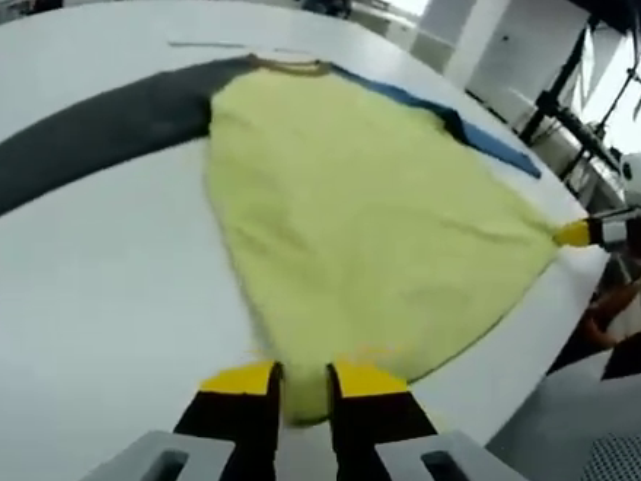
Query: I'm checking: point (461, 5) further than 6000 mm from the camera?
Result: Nope
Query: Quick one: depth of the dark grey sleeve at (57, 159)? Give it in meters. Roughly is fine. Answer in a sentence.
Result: The distance from the camera to the dark grey sleeve at (57, 159) is 0.16 m.
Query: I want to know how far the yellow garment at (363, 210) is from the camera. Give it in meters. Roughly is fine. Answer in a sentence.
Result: The distance from the camera to the yellow garment at (363, 210) is 0.22 m.
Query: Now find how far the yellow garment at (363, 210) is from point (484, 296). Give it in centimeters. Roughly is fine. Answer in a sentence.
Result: Point (484, 296) and the yellow garment at (363, 210) sit about 11 cm from each other.
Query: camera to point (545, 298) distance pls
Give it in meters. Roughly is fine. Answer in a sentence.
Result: In camera coordinates, point (545, 298) has a depth of 0.24 m.
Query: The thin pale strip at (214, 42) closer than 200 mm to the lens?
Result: Nope
